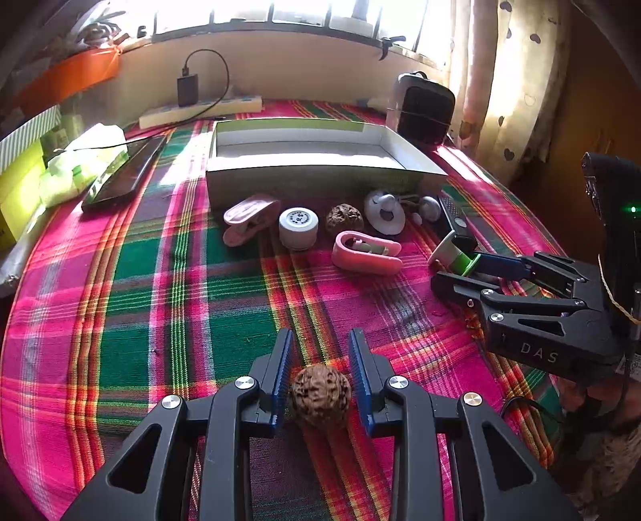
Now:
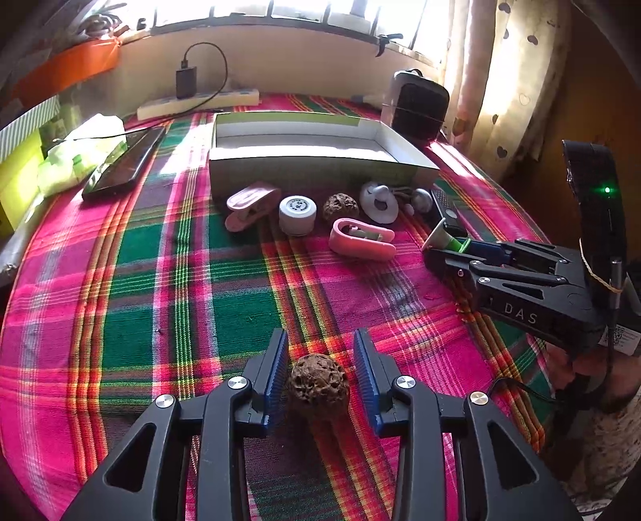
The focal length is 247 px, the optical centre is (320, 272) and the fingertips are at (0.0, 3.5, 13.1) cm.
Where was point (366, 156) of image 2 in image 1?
[371, 163]
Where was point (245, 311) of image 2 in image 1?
[242, 332]
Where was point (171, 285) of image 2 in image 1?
[168, 303]
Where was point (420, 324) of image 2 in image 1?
[428, 343]
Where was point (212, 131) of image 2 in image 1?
[212, 140]
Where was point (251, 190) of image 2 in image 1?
[249, 203]
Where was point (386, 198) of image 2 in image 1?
[392, 207]
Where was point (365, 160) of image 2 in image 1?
[369, 167]
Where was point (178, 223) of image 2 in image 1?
[176, 237]
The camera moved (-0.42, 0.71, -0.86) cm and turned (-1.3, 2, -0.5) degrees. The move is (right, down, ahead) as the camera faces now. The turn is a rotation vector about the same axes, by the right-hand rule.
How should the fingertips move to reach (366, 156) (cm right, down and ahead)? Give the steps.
In image 1: (371, 163)
Lens distortion: small
Without the rotation = (371, 163) rotated by (1.3, -2, 0.5) degrees = (364, 157)
Shift in x = 364 - 366 = -2 px, too small to triangulate
Depth: about 29.5 cm
Right of the camera: about 6.1 cm
Down from the camera: about -15.2 cm
Offset = (right, down, depth) - fingertips = (6.1, -15.2, 29.5) - (0.0, 3.5, 13.1) = (6.1, -18.7, 16.4) cm
Between the fingers? no
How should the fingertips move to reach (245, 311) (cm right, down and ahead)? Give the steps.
In image 1: (242, 332)
Lens distortion: too large to triangulate
Depth: about 13.5 cm
Right of the camera: about -4.3 cm
Down from the camera: about 2.2 cm
Offset = (right, down, depth) - fingertips = (-4.3, 2.2, 13.5) - (0.0, 3.5, 13.1) = (-4.3, -1.3, 0.4) cm
Between the fingers? maybe
